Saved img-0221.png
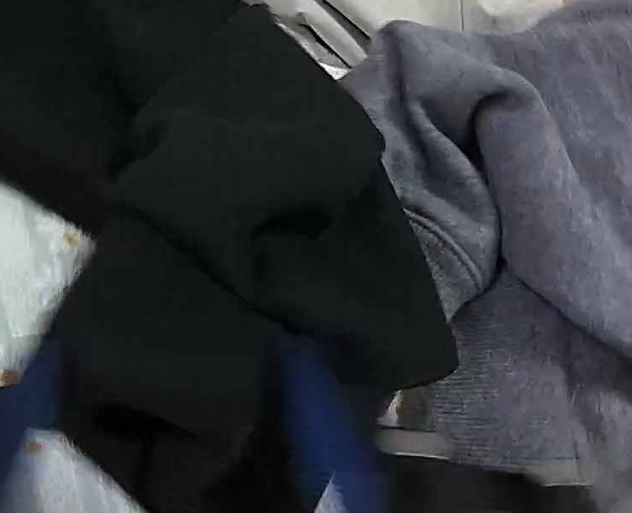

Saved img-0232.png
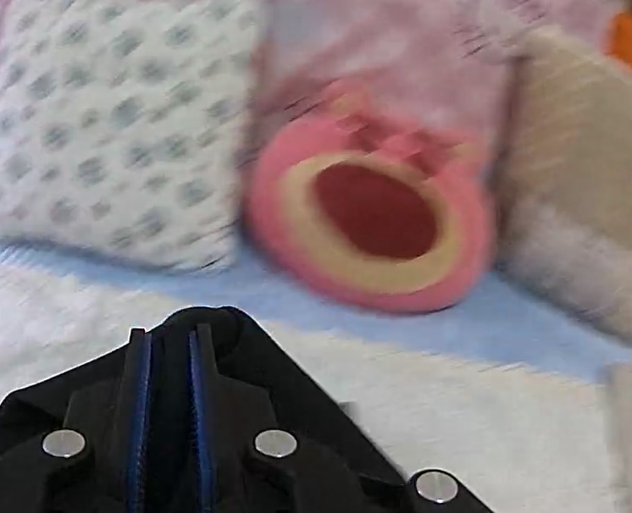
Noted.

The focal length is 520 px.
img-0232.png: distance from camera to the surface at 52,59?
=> ~23.7 inches
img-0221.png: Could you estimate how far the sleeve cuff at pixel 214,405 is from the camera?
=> ~4.6 inches
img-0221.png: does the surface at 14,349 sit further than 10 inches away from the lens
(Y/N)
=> N
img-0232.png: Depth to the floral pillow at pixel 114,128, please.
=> ~24.5 inches
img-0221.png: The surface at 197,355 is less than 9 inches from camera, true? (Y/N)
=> Y
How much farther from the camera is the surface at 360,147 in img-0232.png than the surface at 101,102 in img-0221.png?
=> 20.2 inches
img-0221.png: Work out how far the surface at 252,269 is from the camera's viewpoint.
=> ~5.4 inches
